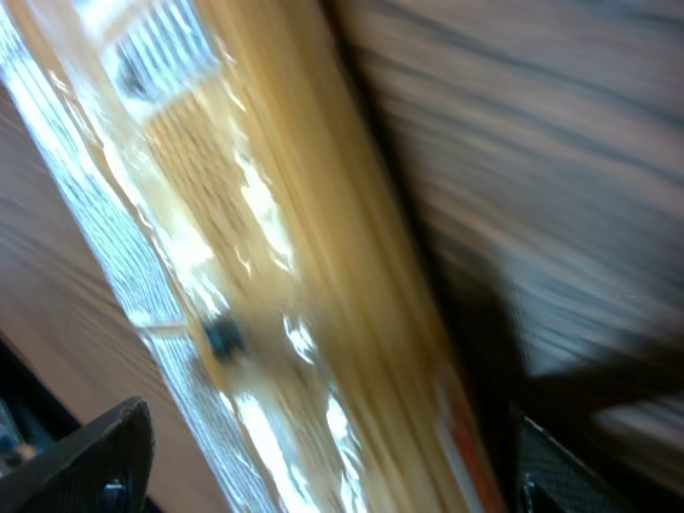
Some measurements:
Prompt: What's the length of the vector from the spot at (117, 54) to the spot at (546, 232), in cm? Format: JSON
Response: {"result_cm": 7.9}

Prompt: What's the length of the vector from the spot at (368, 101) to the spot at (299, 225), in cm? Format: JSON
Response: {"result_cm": 3.1}

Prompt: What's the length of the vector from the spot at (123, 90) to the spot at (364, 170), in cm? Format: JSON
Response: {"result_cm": 4.6}

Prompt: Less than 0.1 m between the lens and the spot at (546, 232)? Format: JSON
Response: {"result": true}

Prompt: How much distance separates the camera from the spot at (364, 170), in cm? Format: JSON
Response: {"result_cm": 7.4}

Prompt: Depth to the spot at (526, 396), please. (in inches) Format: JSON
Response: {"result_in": 3.7}

